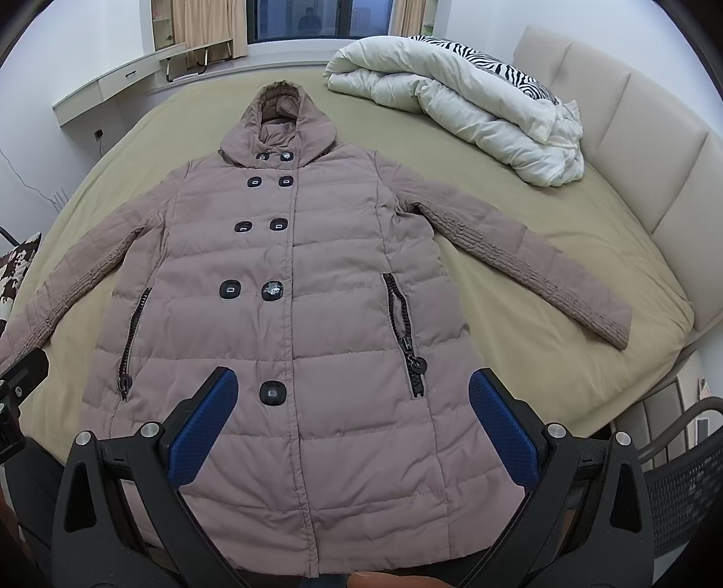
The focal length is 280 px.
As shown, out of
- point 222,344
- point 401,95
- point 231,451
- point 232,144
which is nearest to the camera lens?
point 231,451

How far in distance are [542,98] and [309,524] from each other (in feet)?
4.18

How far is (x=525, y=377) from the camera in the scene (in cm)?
30.6

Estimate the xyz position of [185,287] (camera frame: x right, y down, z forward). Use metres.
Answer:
(-0.208, -0.004, 0.302)

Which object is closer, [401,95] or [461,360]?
[461,360]

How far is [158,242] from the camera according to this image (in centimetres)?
33.9

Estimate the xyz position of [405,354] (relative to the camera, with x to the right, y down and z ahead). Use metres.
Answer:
(0.055, 0.069, 0.291)

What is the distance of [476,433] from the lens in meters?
0.24

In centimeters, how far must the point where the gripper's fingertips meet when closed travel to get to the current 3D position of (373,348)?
16.5

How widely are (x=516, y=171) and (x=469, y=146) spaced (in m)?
0.18

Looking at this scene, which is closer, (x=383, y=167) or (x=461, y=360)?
(x=461, y=360)

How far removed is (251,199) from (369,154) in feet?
0.89

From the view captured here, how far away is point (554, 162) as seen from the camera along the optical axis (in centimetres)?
63.2

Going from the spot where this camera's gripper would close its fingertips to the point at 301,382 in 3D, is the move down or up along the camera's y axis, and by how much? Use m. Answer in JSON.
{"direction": "down", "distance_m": 0.055}

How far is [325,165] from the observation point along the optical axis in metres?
0.50

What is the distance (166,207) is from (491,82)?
1006 mm

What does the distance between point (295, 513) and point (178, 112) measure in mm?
1432

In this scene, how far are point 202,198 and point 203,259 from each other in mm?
139

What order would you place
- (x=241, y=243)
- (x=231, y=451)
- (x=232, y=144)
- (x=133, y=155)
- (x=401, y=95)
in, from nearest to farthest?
(x=231, y=451)
(x=241, y=243)
(x=232, y=144)
(x=133, y=155)
(x=401, y=95)

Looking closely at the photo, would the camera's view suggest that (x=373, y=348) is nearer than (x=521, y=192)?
Yes

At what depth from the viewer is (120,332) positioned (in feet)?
0.85

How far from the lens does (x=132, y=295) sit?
11.44 inches

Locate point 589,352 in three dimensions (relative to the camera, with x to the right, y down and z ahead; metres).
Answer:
(0.390, 0.102, 0.331)

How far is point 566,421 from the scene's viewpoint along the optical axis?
0.27 meters

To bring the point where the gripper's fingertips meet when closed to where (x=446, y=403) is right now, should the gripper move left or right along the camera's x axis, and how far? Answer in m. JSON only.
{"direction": "right", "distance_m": 0.096}

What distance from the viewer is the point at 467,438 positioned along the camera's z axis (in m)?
0.24

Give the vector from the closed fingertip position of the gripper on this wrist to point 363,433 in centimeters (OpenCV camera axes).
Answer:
(0.8, 9.8, 11.2)
